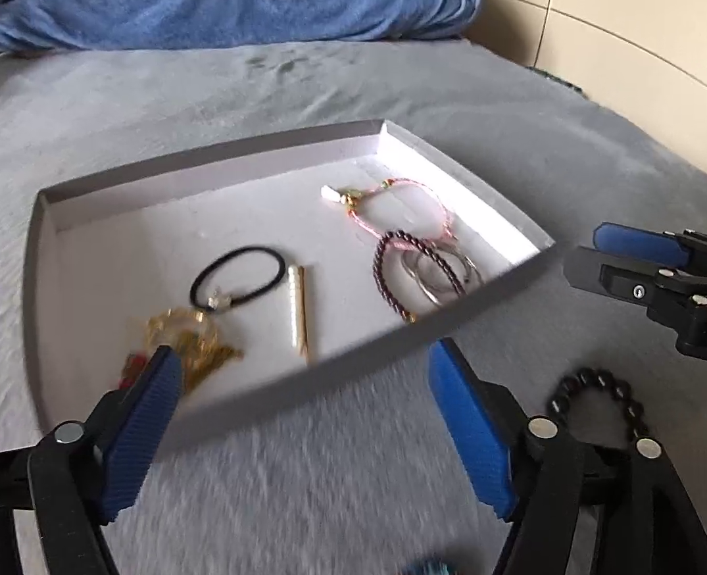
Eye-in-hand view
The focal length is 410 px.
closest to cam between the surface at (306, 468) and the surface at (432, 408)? the surface at (306, 468)
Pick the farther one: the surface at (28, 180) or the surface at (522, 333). the surface at (28, 180)
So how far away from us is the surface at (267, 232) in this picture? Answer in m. 0.260 metres
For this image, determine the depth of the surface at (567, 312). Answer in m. 0.249 metres
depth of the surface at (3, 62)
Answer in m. 0.479 metres
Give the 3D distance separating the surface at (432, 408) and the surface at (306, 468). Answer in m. 0.066 metres
